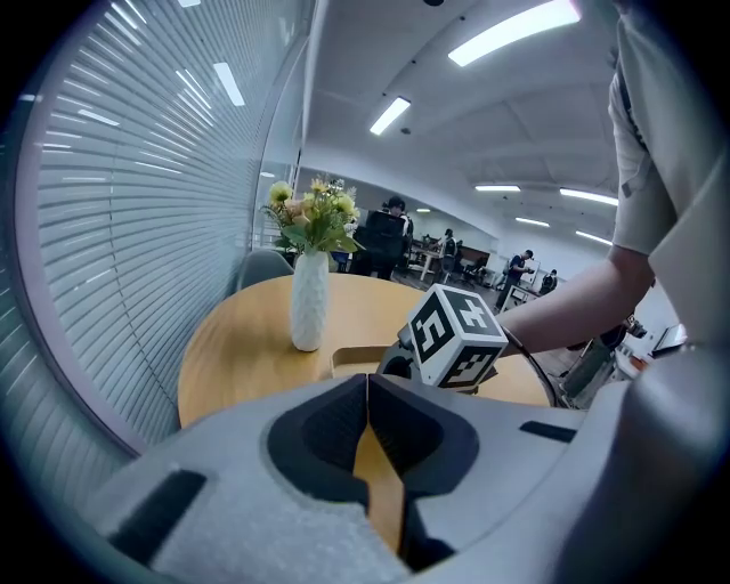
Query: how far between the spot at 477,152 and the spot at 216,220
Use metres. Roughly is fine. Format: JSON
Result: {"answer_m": 5.29}
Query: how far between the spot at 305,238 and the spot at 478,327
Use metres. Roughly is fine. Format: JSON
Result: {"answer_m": 0.26}
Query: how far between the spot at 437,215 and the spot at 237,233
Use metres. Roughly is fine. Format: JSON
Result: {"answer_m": 5.88}
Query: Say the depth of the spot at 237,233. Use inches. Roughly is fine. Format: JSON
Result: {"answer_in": 30}
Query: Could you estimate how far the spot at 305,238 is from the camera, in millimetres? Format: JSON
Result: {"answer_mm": 259}
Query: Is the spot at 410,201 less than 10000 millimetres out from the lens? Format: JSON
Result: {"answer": true}
